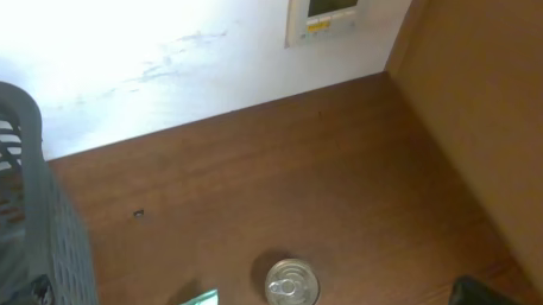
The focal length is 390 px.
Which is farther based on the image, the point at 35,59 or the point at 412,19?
the point at 412,19

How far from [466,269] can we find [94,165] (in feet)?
2.009

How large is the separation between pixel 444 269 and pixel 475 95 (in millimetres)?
266

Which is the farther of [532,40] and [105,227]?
[105,227]

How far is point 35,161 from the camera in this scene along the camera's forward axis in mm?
324

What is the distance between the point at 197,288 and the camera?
547 millimetres

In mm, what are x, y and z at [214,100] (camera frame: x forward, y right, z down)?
(669, -100, -91)

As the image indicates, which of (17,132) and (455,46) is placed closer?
(17,132)

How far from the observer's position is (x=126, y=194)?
0.617 meters

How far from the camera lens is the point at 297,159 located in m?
0.668

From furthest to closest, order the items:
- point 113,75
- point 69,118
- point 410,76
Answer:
1. point 410,76
2. point 69,118
3. point 113,75

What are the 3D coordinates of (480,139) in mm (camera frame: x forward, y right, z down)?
(605, 321, -20)

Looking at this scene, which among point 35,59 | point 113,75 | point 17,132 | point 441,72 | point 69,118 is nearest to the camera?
point 17,132

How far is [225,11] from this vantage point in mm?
517

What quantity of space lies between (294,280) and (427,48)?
44.4cm

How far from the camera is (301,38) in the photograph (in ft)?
1.961

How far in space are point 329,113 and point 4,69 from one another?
0.514 meters

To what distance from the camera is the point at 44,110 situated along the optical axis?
1.800 ft

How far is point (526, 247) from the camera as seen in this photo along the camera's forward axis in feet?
1.893

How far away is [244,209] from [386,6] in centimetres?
39.8

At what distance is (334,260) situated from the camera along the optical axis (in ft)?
1.901

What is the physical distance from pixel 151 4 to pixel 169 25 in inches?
1.64

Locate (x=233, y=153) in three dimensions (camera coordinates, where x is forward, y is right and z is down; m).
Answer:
(0.667, -0.067, 0.002)
